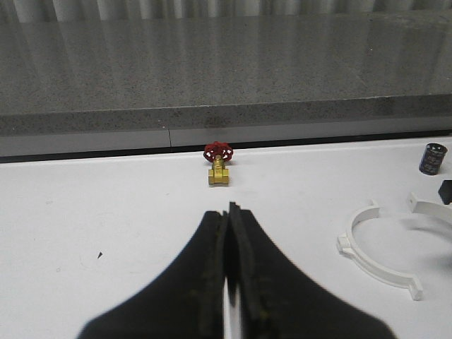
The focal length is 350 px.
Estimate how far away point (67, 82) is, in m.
0.682
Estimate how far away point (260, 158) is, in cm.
62.5
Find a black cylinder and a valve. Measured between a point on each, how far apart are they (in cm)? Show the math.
Black cylinder: pixel (435, 151), depth ~ 54.0 cm
Valve: pixel (219, 153), depth ~ 59.4 cm
Gap in the image plane ~ 33.5 cm
Depth gap = 59.4 - 54.0 = 5.4 cm
Total distance = sqrt(gap in the image plane**2 + depth gap**2) = sqrt(33.5**2 + 5.4**2) = 33.9 cm
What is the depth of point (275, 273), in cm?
7.9
